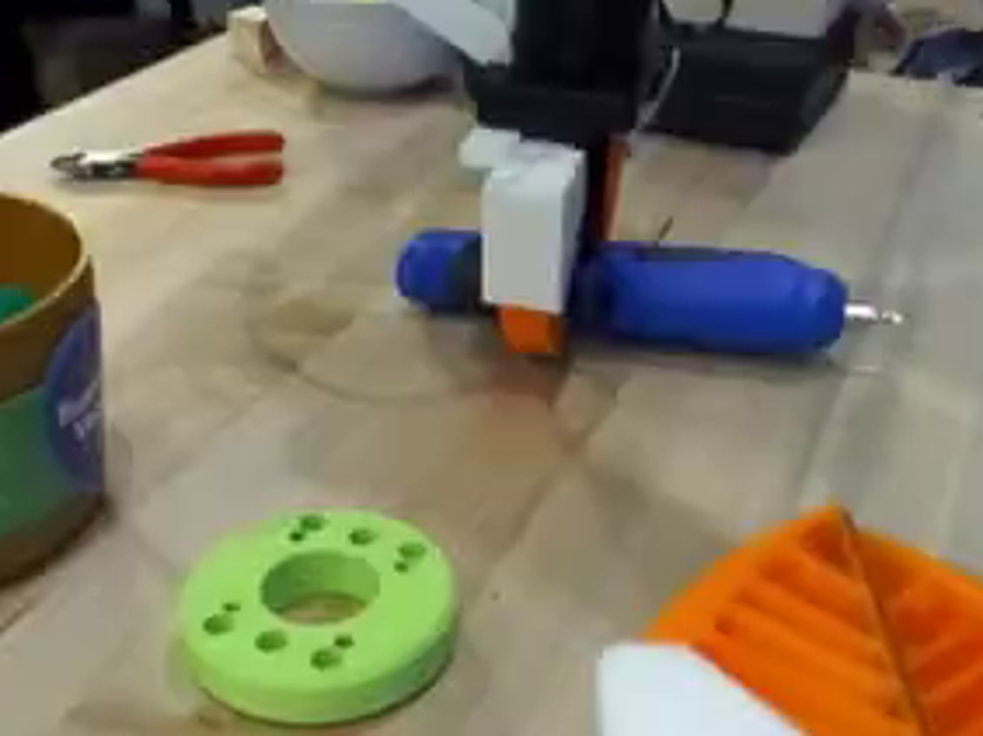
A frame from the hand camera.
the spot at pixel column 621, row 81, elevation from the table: 5 inches
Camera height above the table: 11 inches
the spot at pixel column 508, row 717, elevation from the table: 0 inches
